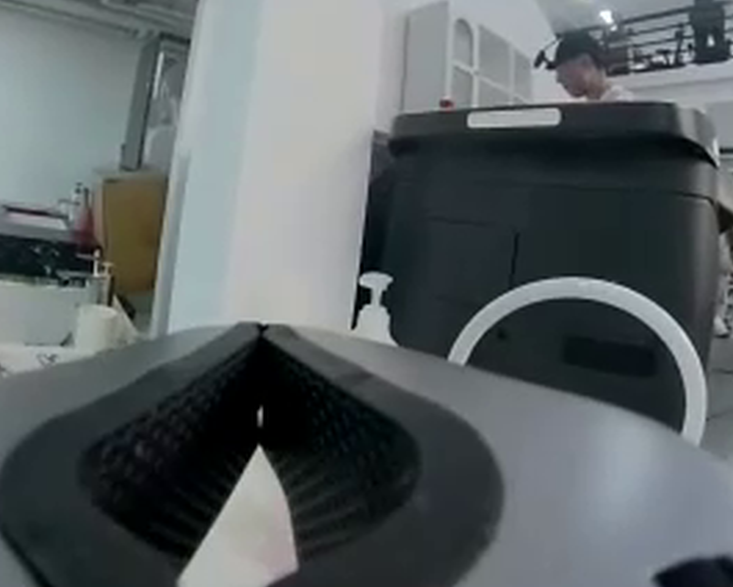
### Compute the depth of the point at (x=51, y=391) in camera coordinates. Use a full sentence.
Measured from the camera, the point at (x=51, y=391) is 7.0 centimeters away.

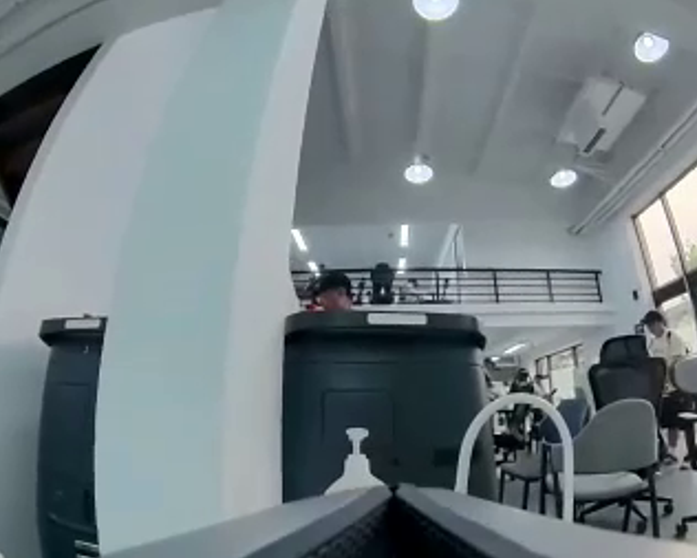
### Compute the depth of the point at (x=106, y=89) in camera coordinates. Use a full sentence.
Measured from the camera, the point at (x=106, y=89) is 163.0 centimeters away.

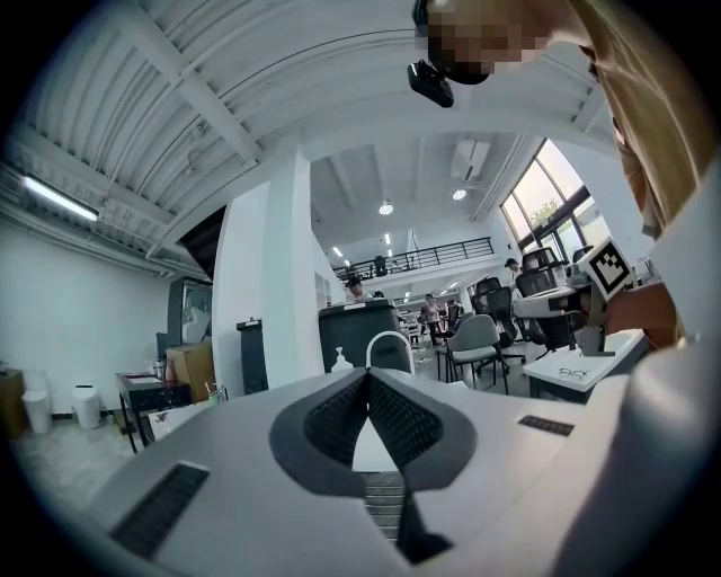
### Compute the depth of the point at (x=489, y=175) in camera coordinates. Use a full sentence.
Measured from the camera, the point at (x=489, y=175) is 404.5 centimeters away.

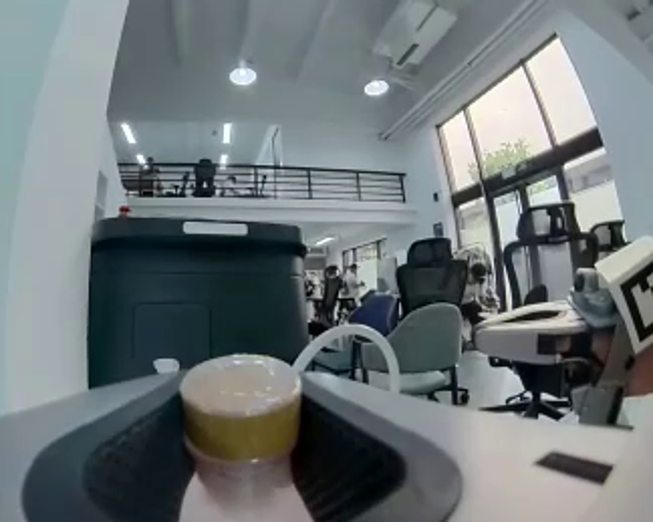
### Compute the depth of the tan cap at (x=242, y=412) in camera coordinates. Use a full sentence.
Measured from the camera, the tan cap at (x=242, y=412) is 7.6 centimeters away.

